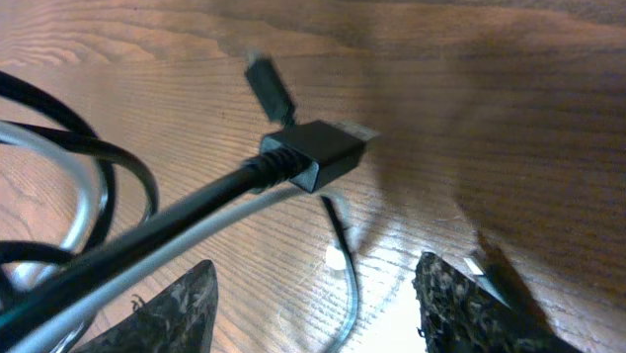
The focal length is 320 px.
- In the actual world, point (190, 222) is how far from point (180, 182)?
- approximately 0.169 meters
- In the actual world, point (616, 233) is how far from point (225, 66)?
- approximately 0.195 meters
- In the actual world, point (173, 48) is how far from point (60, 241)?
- approximately 0.290 meters
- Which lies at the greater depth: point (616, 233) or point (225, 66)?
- point (225, 66)
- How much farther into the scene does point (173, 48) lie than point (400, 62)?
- approximately 0.100 meters
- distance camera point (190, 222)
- approximately 0.069 meters
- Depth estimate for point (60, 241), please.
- approximately 0.367 meters
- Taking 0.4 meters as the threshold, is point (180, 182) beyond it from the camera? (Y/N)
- N
